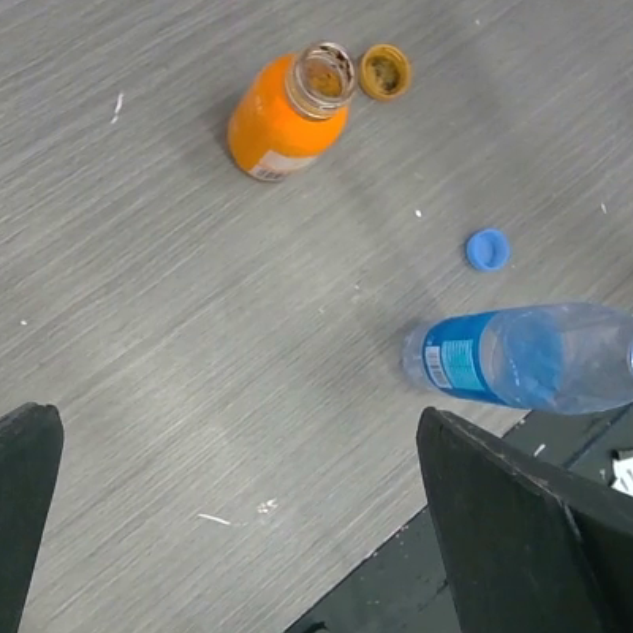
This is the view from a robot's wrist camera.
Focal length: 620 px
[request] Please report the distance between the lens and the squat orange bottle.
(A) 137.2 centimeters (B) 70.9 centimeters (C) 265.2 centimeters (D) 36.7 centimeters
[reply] D
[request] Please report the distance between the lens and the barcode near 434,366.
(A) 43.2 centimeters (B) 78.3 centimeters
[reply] A
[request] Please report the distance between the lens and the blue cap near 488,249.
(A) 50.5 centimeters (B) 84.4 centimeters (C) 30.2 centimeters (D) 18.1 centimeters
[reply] A
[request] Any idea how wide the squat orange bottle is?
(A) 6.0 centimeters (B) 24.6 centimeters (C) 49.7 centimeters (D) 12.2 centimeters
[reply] A
